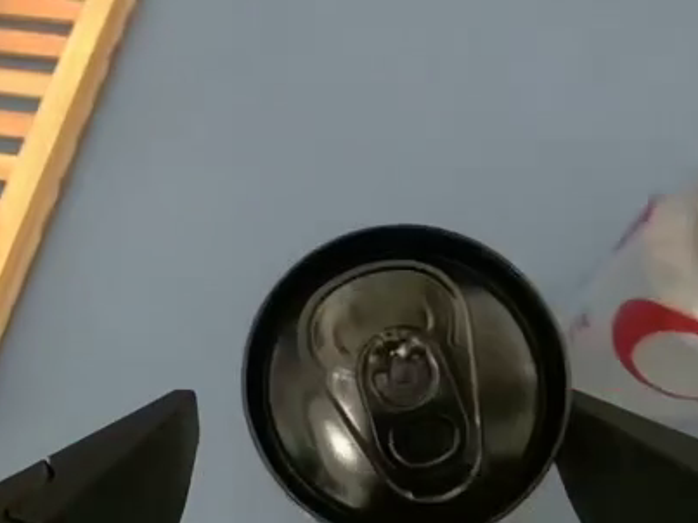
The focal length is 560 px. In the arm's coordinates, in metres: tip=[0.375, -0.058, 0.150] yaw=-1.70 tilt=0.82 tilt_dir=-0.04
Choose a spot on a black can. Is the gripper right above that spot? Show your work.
Black can: at (406, 385)
Spot straight below the gripper: (372, 412)
Offset right in the image ≈ 0.006 m
Offset up in the image ≈ 0.001 m
Image right, in the arm's axes = (cos(yaw), sin(yaw)) = (cos(-1.70), sin(-1.70)) = (-0.129, -0.992)
Image up, in the arm's axes = (-sin(yaw), cos(yaw)) = (0.992, -0.129)
Move = offset right × image right + offset up × image up = 0.006 × (-0.129, -0.992) + 0.001 × (0.992, -0.129) = (0.000, -0.006) m
New position = tip + move = (0.375, -0.058) + (0.000, -0.006) = (0.375, -0.064) m
Distance to move = √(0.000² + (-0.006)²) = 0.006 m
Lined up (within 0.02 m)? 0.006 < 0.02, so yes
